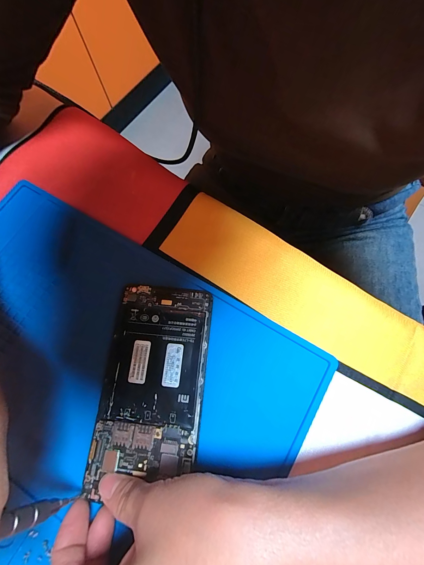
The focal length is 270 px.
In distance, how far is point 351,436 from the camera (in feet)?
0.606

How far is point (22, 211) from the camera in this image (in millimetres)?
246

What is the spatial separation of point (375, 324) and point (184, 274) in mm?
158

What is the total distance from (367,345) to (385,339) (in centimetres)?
1.5

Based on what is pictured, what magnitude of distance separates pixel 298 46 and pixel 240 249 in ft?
0.443

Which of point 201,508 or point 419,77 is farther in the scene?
point 419,77

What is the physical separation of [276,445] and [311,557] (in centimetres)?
8.4

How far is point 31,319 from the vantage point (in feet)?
0.707

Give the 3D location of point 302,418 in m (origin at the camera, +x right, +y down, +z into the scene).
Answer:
(0.064, 0.096, 0.188)

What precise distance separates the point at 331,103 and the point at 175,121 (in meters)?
1.263

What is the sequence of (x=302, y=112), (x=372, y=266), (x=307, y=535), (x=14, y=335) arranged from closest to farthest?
(x=307, y=535) → (x=302, y=112) → (x=14, y=335) → (x=372, y=266)

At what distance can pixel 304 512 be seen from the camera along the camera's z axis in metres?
0.110

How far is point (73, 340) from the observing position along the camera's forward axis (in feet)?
0.677

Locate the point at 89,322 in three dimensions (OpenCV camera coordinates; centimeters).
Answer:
(-9.7, 3.1, 21.0)

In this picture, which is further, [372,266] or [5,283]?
[372,266]

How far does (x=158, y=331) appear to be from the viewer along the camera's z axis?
20.5 cm

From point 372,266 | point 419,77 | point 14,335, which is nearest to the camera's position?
point 419,77

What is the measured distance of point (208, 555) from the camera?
4.09 inches

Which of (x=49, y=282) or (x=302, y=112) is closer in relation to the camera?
(x=302, y=112)

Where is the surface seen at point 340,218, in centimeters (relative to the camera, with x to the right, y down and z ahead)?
(18.2, -9.0, 37.5)

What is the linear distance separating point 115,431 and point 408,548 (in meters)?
0.162

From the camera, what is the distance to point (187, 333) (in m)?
0.203

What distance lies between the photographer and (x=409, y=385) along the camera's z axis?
19.2 cm
